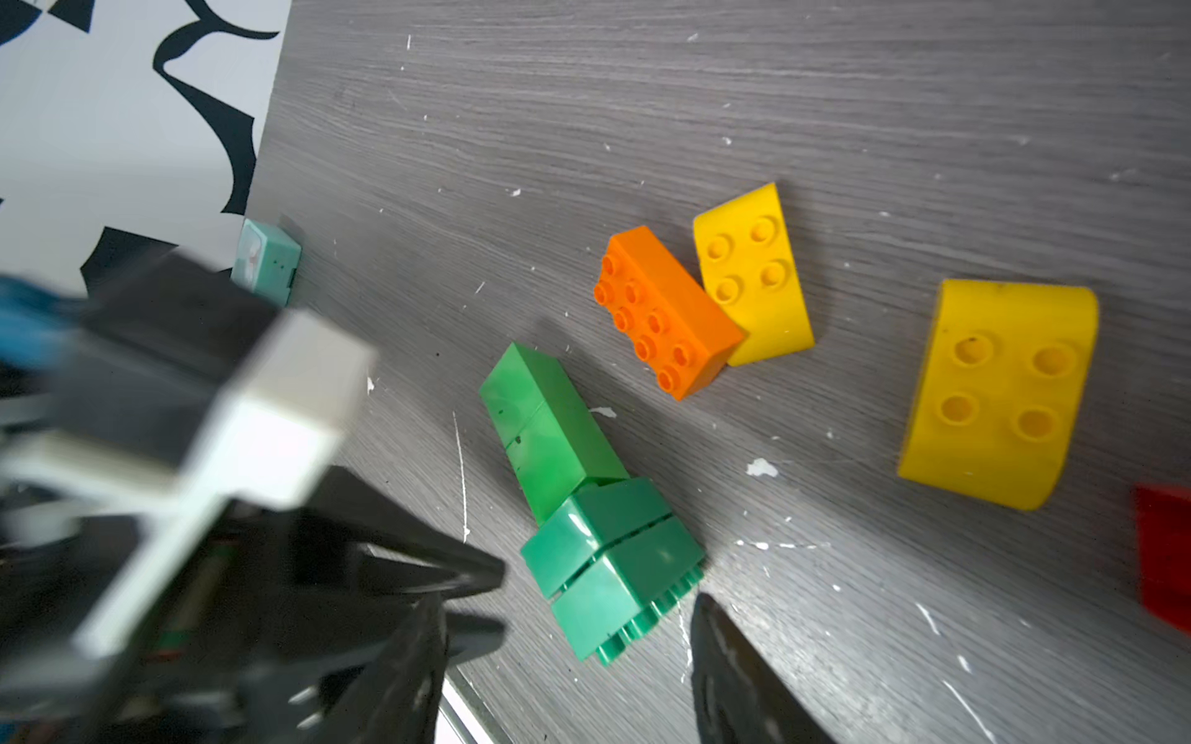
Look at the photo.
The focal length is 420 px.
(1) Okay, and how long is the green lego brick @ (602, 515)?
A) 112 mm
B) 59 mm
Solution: B
